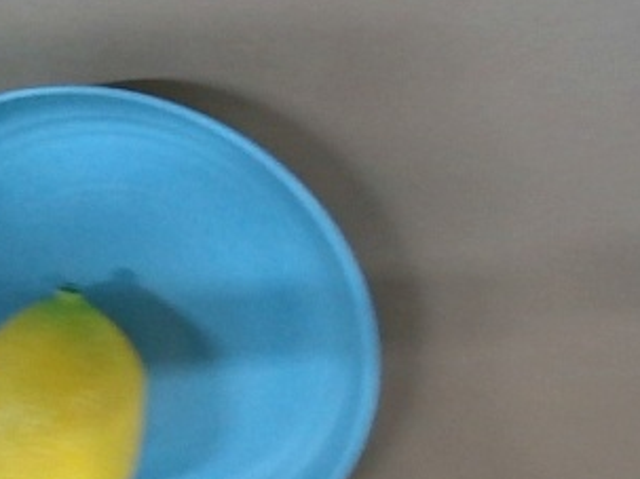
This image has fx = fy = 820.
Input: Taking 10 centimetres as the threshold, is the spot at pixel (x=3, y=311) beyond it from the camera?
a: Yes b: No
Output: a
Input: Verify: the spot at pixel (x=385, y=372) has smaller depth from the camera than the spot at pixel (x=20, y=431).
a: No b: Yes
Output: a
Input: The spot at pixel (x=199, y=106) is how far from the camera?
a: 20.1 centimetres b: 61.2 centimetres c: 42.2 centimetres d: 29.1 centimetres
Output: d
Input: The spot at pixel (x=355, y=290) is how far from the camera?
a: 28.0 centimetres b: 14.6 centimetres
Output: a
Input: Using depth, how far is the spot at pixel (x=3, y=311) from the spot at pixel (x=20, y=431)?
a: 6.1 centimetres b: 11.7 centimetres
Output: a
